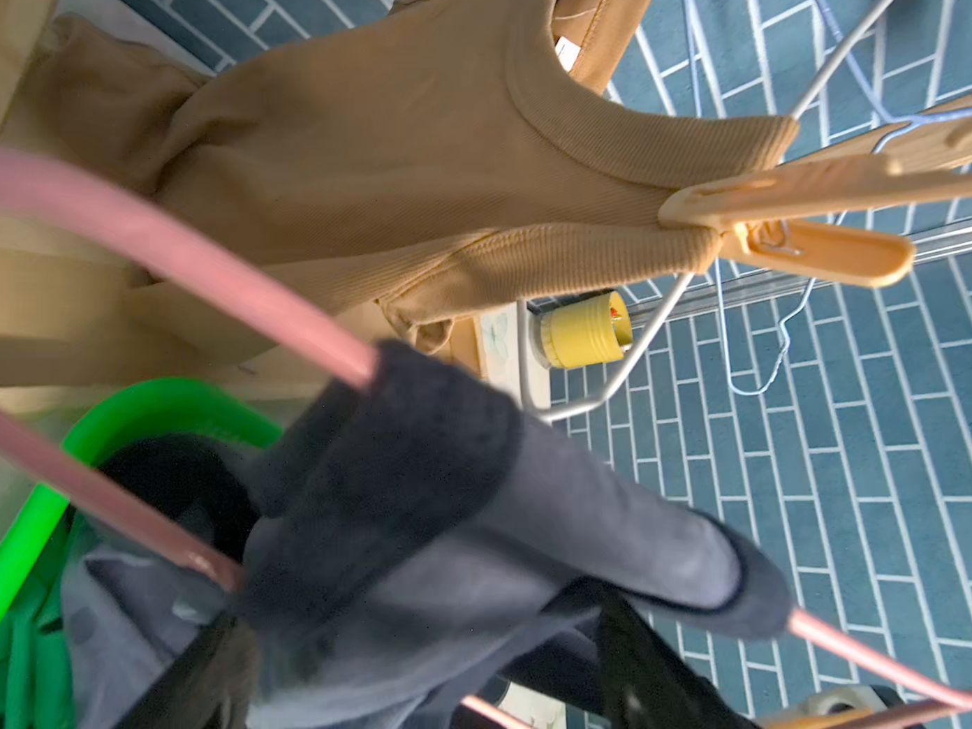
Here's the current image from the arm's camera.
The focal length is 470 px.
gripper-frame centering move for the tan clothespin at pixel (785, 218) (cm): 8.9 to the right, then 6.1 up
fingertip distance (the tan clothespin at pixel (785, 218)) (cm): 12.0
